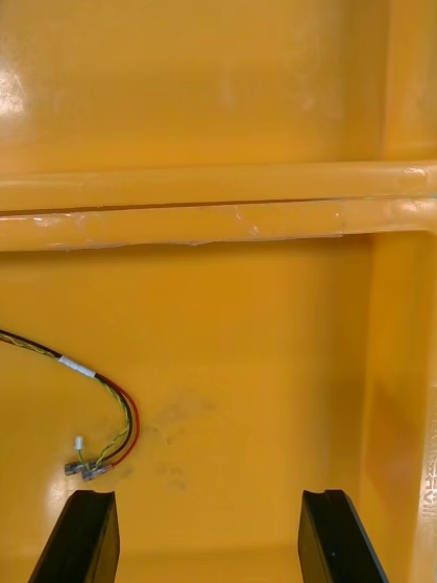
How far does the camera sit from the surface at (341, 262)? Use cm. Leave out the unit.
25.4

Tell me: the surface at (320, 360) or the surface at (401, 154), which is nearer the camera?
surface at (401, 154)

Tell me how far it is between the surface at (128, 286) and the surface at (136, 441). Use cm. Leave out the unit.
10.6

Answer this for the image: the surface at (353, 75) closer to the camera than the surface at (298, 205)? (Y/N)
N

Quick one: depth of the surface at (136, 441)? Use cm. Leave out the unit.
27.3

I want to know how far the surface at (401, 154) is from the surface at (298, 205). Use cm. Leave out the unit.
8.7

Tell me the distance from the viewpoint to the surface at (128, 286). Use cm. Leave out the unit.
25.1

